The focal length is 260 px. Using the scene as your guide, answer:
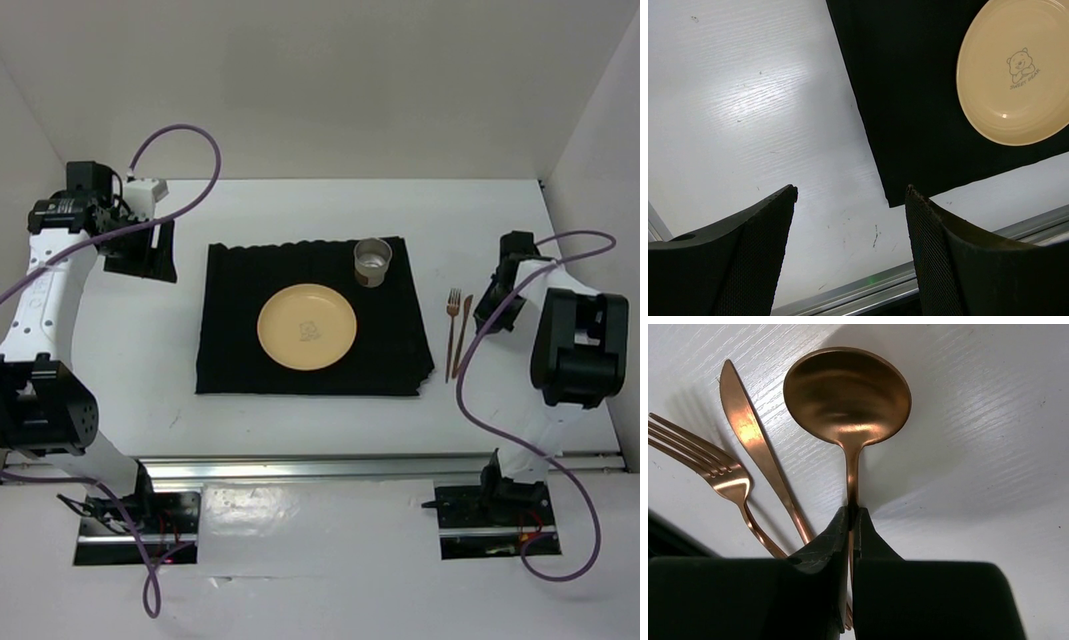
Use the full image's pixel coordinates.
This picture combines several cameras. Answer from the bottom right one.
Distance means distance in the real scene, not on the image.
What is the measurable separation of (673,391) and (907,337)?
0.351ft

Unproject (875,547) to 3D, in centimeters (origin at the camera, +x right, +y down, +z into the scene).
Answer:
(0.4, 2.3, 8.7)

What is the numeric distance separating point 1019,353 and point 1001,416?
2.4 centimetres

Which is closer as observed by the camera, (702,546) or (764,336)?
(764,336)

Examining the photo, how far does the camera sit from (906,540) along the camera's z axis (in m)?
0.159

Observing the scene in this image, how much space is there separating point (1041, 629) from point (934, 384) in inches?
8.65

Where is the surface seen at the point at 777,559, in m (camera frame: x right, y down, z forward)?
(-0.012, 0.011, 0.034)

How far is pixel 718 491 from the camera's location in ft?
0.481

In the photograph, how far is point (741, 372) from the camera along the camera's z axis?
0.110 m

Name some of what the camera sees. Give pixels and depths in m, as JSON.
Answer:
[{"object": "copper spoon", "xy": [846, 396], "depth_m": 0.106}, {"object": "knife", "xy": [757, 448], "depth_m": 0.130}]

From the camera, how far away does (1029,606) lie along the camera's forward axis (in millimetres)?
189

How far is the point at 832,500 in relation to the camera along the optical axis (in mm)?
147

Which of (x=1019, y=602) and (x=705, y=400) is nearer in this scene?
(x=705, y=400)

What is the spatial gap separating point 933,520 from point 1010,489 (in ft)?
0.140

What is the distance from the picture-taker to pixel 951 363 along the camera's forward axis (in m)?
0.101

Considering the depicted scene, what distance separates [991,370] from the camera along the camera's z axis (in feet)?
0.331

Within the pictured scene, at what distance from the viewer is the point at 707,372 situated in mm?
111

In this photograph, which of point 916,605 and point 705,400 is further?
point 705,400
